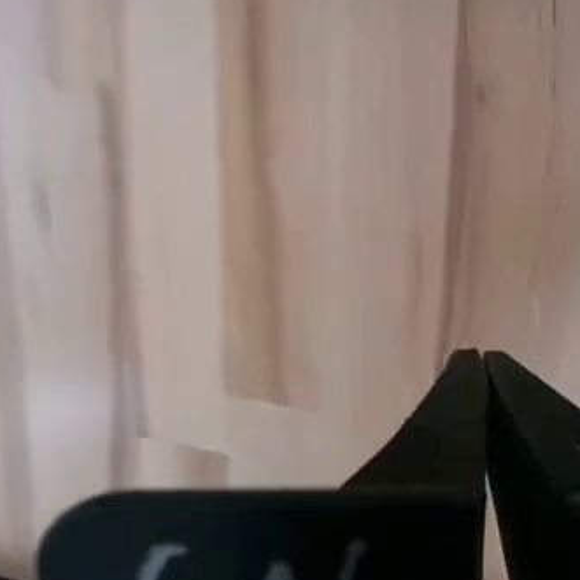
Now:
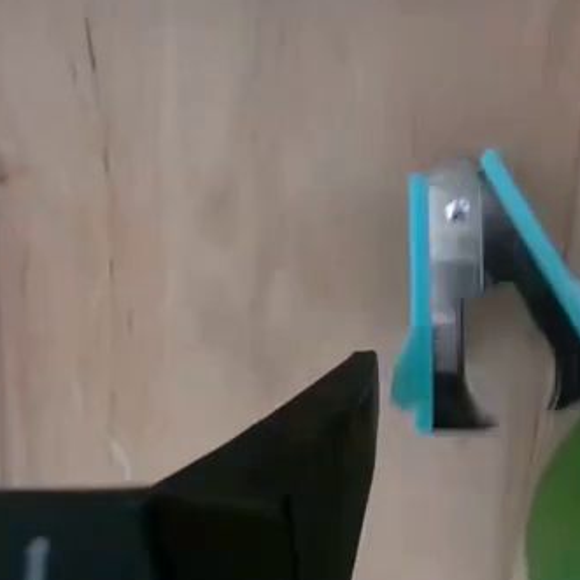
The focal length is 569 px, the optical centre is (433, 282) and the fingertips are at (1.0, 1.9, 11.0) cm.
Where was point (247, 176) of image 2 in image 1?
out of view
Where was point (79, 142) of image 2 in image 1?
[537, 71]
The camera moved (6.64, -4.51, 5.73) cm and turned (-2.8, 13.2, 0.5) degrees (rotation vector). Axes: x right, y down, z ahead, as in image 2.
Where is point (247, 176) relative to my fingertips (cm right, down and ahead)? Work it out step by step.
Same point in image 1: out of view, so can't triangulate
Depth by eye ≈ 12.1 cm
Right of the camera = (x - centre x) · depth / focal length = (247 - 433) · 12.1 / 569 = -4.0 cm
Down from the camera = (y - centre y) · depth / focal length = (176 - 282) · 12.1 / 569 = -2.3 cm
From the fingertips = (right, down, depth) - fingertips = (-4.0, -2.3, 12.1) - (1.0, 1.9, 11.0) = (-5.0, -4.2, 1.1) cm
Between the fingers? no
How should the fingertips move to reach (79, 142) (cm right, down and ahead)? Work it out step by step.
Same point in image 1: (537, 71)
Lens distortion: small
Corrected for the turn = (537, 71) rotated by (2.8, -13.2, -0.5) degrees = (403, 42)
Shift in x = 403 - 79 = 324 px
Pixels from centre = 403 - 433 = -30 px
Depth = (focal length · move right - pixels from centre · move ahead) / shift = (569 · 6.64 - (-30) · 5.73) / 324 = (3778.16 - (-171.9)) / 324 = 3950.06 / 324 = 12.2 cm
Right of the camera = (x - centre x) · depth / focal length = (79 - 433) · 12.2 / 569 = -7.6 cm
Down from the camera = (y - centre y) · depth / focal length = (142 - 282) · 12.2 / 569 = -3.0 cm
From the fingertips = (right, down, depth) - fingertips = (-7.6, -3.0, 12.2) - (1.0, 1.9, 11.0) = (-8.6, -4.9, 1.2) cm
Between the fingers? no
